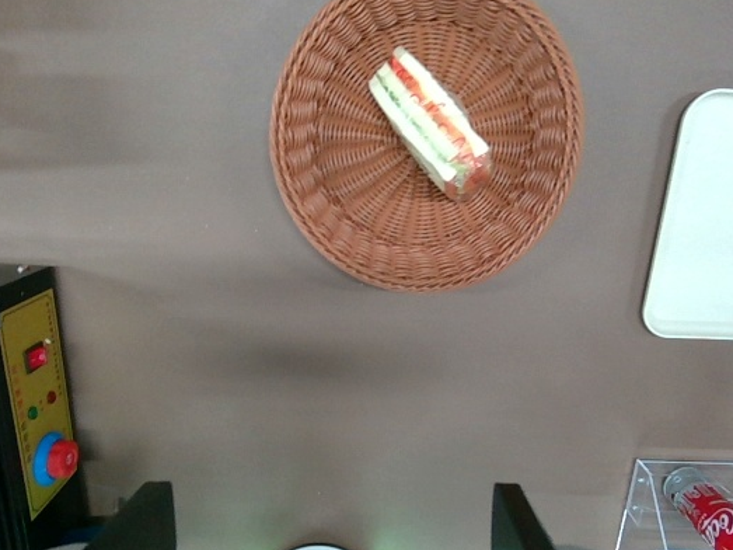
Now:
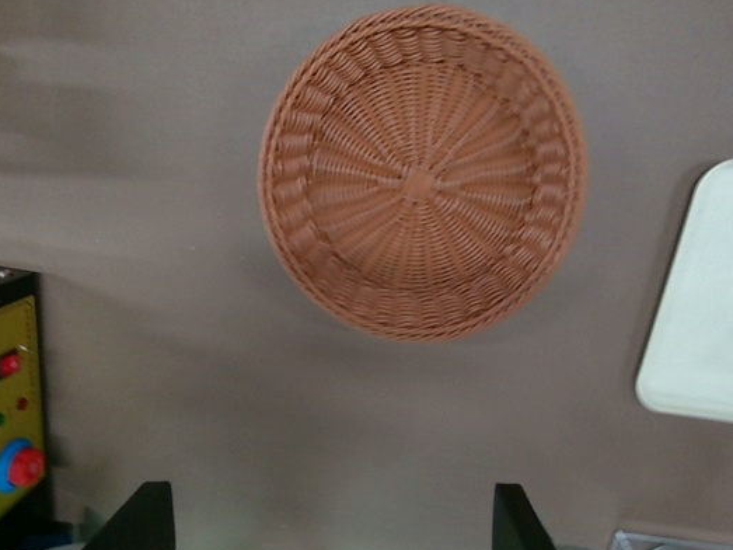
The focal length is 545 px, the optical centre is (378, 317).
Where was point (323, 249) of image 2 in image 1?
[335, 212]
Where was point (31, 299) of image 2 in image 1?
[50, 292]
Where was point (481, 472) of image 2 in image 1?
[503, 417]
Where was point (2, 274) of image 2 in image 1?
[20, 269]
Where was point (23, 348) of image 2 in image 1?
[47, 341]
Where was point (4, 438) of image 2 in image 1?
[39, 431]
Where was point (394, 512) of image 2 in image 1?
[424, 467]
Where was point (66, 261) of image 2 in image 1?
[81, 252]
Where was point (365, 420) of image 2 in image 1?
[388, 378]
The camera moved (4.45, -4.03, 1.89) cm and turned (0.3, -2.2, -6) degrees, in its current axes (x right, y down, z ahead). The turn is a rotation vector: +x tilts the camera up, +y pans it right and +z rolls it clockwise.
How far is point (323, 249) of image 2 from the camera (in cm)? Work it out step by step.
In image 1: (335, 212)
Lens distortion: small
Without the rotation = (335, 212) rotated by (-0.3, 2.2, 6) degrees = (367, 212)
Parallax in x = 367 - 323 = 44 px
Pixels from centre = 367 - 378 = -11 px
Depth = (focal length · move right - pixels from centre · move ahead) / parallax = (545 · 4.45 - (-11) · 1.89) / 44 = (2425.25 - (-20.79)) / 44 = 2446.04 / 44 = 55.6 cm
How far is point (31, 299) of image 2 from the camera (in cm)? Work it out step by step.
In image 1: (50, 292)
Lens distortion: small
Without the rotation = (50, 292) rotated by (-0.3, 2.2, 6) degrees = (82, 263)
Parallax in x = 82 - 31 = 51 px
Pixels from centre = 82 - 378 = -296 px
Depth = (focal length · move right - pixels from centre · move ahead) / parallax = (545 · 4.45 - (-296) · 1.89) / 51 = (2425.25 - (-559.44)) / 51 = 2984.69 / 51 = 58.5 cm
